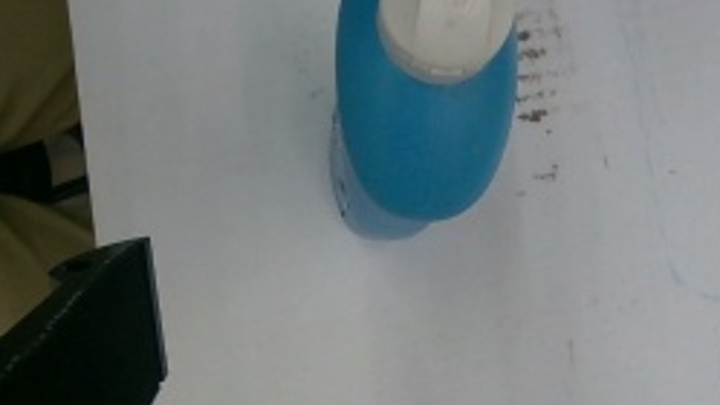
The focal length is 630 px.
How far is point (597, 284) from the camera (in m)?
0.342
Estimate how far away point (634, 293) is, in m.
0.344
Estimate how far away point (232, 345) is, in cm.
32.2
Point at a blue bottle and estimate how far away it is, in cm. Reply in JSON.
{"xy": [426, 4], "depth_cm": 14.3}
